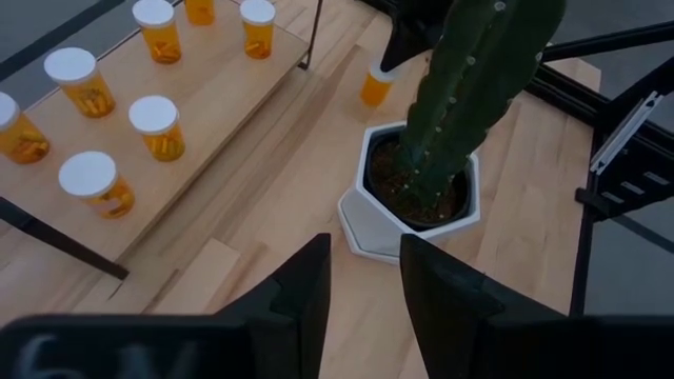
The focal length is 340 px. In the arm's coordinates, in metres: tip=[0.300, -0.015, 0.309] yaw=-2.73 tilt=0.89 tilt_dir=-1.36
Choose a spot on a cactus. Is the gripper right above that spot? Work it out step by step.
Cactus: at (497, 35)
Going straight down, the gripper lands at: (283, 346)
Error right in the picture ≈ 0.082 m
Error up in the picture ≈ 0.135 m
Picture right, in the arm's axes = (cos(yaw), sin(yaw)) = (cos(-2.73), sin(-2.73)) = (-0.916, -0.400)
Picture up, in the arm's axes = (-sin(yaw), cos(yaw)) = (0.400, -0.916)
Move = error right * picture right + error up * picture up = 0.082 * (-0.916, -0.400) + 0.135 * (0.400, -0.916) = (-0.021, -0.156) m
Goal = tip + move = (0.300, -0.015) + (-0.021, -0.156) = (0.279, -0.171) m
Distance to move = sqrt((-0.021)^2 + (-0.156)^2) = 0.157 m
Lined up (within 0.02 m)? 0.157 >= 0.02, so no
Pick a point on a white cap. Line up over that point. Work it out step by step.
White cap: at (87, 174)
Going straight down, the gripper lands at: (283, 346)
Error right in the picture ≈ -0.195 m
Error up in the picture ≈ 0.126 m
Picture right, in the arm's axes = (cos(yaw), sin(yaw)) = (cos(-2.73), sin(-2.73)) = (-0.916, -0.400)
Picture up, in the arm's axes = (-sin(yaw), cos(yaw)) = (0.400, -0.916)
Move = error right * picture right + error up * picture up = -0.195 * (-0.916, -0.400) + 0.126 * (0.400, -0.916) = (0.229, -0.037) m
Goal = tip + move = (0.300, -0.015) + (0.229, -0.037) = (0.529, -0.052) m
Distance to move = sqrt(0.229^2 + (-0.037)^2) = 0.232 m
Already lined up (within 0.02 m)? 0.232 >= 0.02, so no
